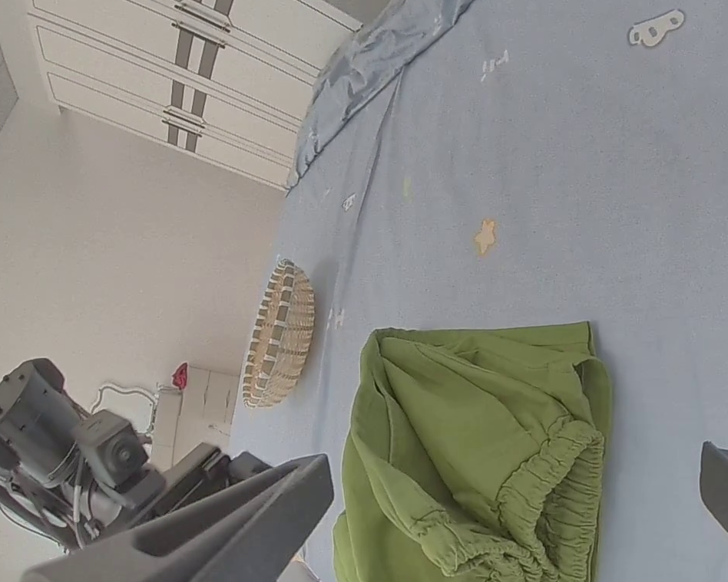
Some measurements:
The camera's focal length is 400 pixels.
(1) Is the distance from the camera to the surface at 570,422 smaller than the distance from the camera to the surface at 402,207?
A) No
B) Yes
Solution: B
(2) Which is the closer of the two, the surface at 656,286 or the surface at 535,320?
A) the surface at 535,320
B) the surface at 656,286
Solution: B
(3) Can you estimate how far the surface at 180,418 is from the surface at 570,422?
A) 5779 millimetres
B) 9222 millimetres
C) 3621 millimetres
Solution: C
(4) The surface at 240,426: more than 3000 millimetres from the lens or not?
A) Yes
B) No
Solution: B
(5) Which has the lower depth value, the surface at 557,316 or the surface at 180,418?
A) the surface at 180,418
B) the surface at 557,316
Solution: B
(6) Compute the norm of the vector from the surface at 656,286 to the surface at 402,207.
A) 228 millimetres
B) 384 millimetres
Solution: B
